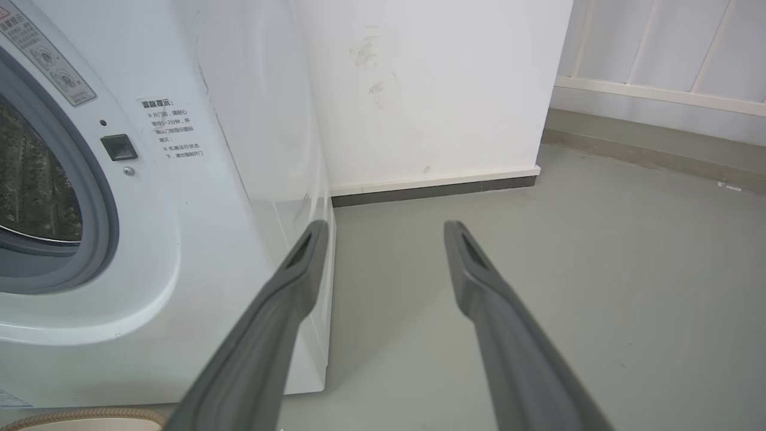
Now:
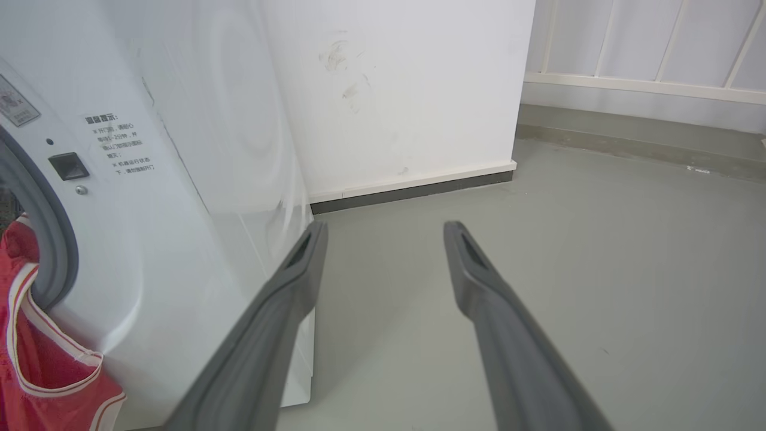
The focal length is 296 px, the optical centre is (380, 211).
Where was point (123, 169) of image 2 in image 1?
[173, 153]
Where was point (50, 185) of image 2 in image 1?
[99, 165]
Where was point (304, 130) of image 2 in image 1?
[330, 123]
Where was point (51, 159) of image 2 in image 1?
[103, 139]
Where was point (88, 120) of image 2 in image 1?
[144, 104]
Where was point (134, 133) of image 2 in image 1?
[187, 119]
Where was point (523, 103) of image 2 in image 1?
[551, 107]
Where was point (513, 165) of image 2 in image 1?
[537, 170]
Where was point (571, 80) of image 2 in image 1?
[602, 86]
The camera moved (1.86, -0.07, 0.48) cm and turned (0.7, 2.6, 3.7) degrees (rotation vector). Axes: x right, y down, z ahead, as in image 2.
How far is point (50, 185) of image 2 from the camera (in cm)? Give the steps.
Same point in image 1: (99, 165)
Lens distortion: too large to triangulate
Depth ≈ 24.4 cm
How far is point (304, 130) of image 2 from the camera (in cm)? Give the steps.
Same point in image 1: (330, 123)
Lens distortion: small
Corrected for the turn = (330, 123) rotated by (-0.7, -2.6, -3.7) degrees = (311, 130)
Disparity in x = 311 - 304 = 7 px, too small to triangulate
Depth ≈ 83.7 cm
